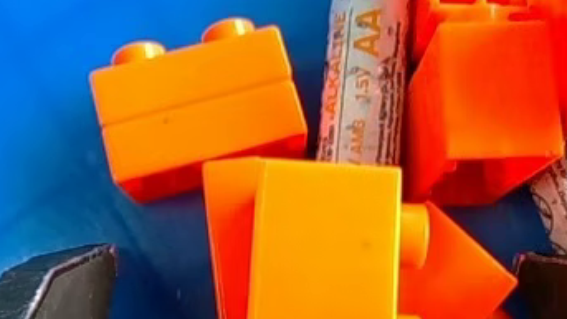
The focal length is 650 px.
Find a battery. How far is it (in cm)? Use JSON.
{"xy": [364, 91], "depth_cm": 10.6}
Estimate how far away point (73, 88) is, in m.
0.12
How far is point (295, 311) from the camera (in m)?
0.08
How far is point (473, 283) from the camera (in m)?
0.10
